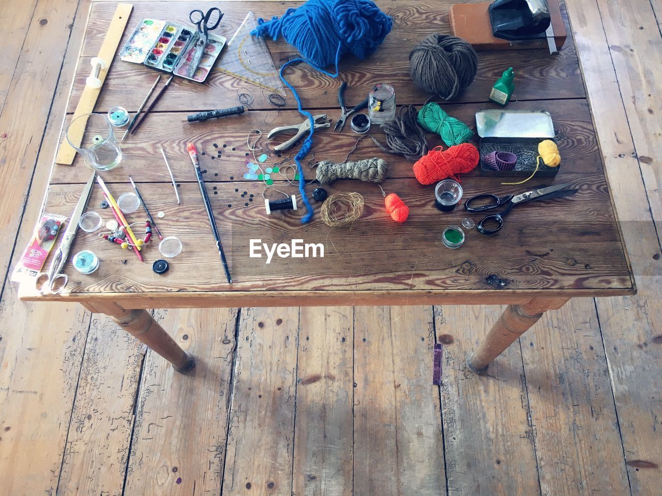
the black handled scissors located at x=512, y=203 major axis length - 0.7 ft
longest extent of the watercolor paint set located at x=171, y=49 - 0.7 ft
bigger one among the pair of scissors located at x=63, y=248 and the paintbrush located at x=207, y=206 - the paintbrush
